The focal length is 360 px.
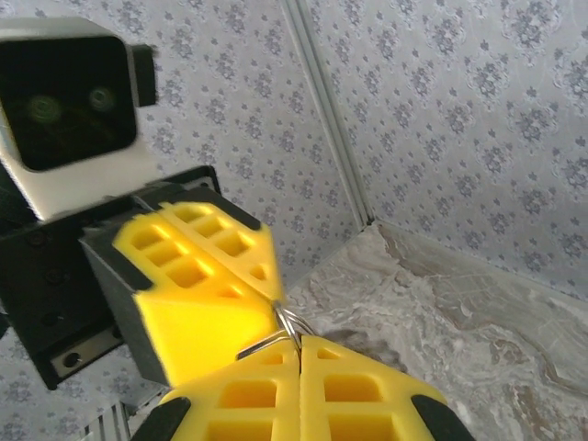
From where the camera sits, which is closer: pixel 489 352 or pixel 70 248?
pixel 70 248

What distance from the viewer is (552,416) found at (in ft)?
1.52

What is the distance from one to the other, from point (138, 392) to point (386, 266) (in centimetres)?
61.3

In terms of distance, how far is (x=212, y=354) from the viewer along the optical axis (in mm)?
103

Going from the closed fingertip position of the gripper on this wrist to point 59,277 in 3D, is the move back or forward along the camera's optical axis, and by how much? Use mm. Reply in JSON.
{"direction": "forward", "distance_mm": 35}

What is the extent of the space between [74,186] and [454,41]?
0.55 metres

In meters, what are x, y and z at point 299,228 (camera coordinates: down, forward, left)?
(0.018, 0.893, -0.012)

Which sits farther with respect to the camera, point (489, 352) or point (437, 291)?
point (437, 291)

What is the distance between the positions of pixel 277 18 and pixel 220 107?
213 mm

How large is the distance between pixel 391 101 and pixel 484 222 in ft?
0.93

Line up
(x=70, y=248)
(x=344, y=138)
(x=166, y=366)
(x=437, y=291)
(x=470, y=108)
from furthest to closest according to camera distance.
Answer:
(x=344, y=138) > (x=437, y=291) > (x=470, y=108) > (x=70, y=248) > (x=166, y=366)

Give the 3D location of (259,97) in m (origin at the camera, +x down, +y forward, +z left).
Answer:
(-0.255, 0.742, 0.074)

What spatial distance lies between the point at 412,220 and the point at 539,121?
393 millimetres

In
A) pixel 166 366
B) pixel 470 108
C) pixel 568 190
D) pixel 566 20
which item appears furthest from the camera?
pixel 470 108

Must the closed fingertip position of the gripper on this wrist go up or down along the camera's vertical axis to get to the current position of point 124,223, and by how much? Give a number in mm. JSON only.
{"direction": "up", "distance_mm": 34}

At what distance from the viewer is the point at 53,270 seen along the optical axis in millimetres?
126

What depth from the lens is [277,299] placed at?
10.2 centimetres

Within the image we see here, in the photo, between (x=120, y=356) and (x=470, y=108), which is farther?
(x=120, y=356)

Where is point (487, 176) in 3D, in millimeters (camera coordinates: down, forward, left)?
(-74, 599, -323)

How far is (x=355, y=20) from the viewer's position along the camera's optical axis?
63.2 cm

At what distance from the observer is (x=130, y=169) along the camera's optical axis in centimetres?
14.8

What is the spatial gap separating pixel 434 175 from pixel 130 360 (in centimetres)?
73.1

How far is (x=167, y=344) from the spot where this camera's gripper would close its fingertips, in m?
0.04

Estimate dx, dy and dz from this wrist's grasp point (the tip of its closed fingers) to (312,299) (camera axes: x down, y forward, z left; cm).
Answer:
(13.8, 70.2, -3.8)

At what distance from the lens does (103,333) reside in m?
0.15

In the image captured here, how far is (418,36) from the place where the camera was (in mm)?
550

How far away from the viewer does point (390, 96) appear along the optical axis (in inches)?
26.38
